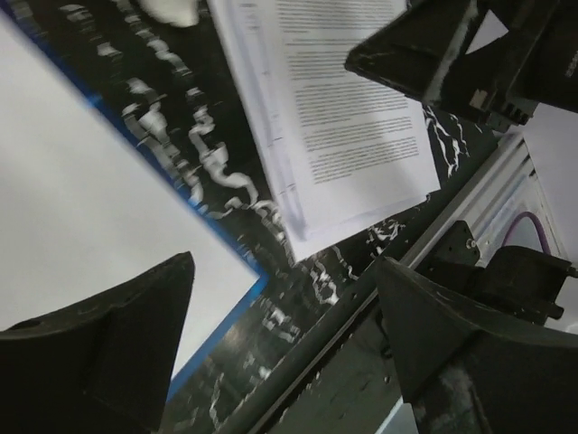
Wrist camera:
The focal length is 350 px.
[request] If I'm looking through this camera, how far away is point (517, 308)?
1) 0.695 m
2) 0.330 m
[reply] 2)
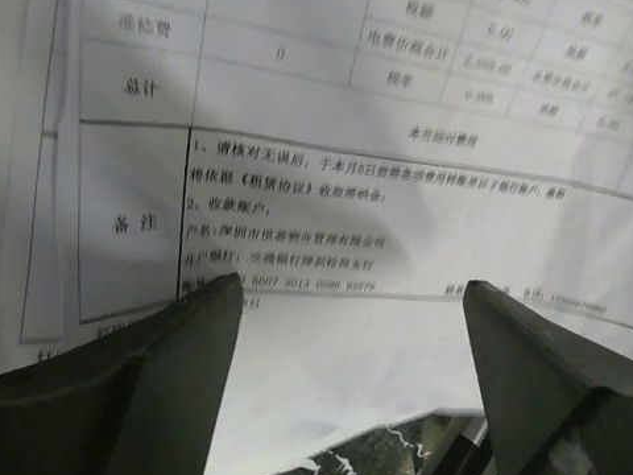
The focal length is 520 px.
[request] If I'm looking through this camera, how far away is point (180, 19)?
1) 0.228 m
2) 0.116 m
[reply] 2)
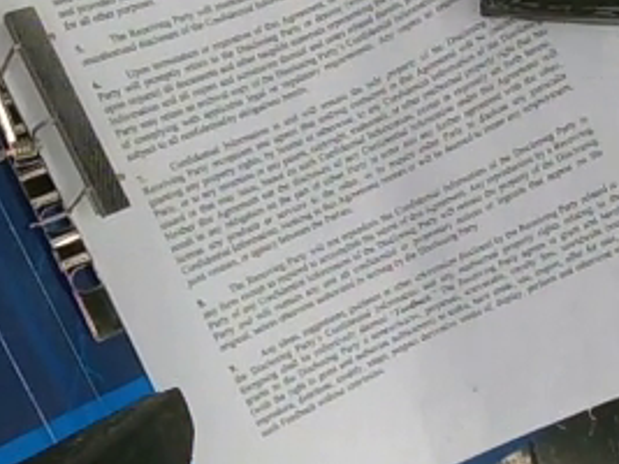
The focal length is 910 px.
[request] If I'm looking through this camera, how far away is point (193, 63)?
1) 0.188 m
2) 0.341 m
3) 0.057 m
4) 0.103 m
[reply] 2)
